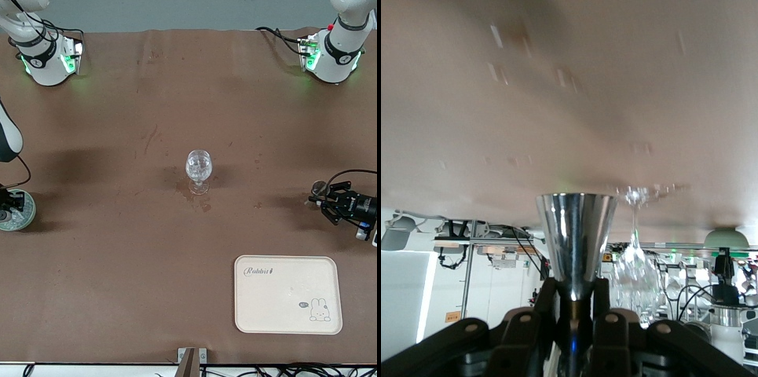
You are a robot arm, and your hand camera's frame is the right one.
<question>Find the real distance, not the image one, between the spot at pixel (696, 352) and the shiny metal cone-shaped cup located at (576, 235).
A: 1.7 inches B: 2.7 inches C: 1.1 inches</question>
<answer>B</answer>
<question>Check if the spot at pixel (722, 283) is closer to camera than the shiny metal cone-shaped cup located at (576, 235).
A: Yes B: No</question>
<answer>B</answer>
<question>Depth to the spot at pixel (584, 243), please.
A: 5.5 inches B: 3.8 inches</question>
<answer>A</answer>
<question>Work out how far the spot at pixel (584, 243) is from the spot at pixel (730, 108).
A: 8.3 inches B: 5.7 inches</question>
<answer>B</answer>
<question>What's the camera depth reading for the spot at pixel (508, 16)?
A: 5.5 inches B: 2.9 inches</question>
<answer>A</answer>
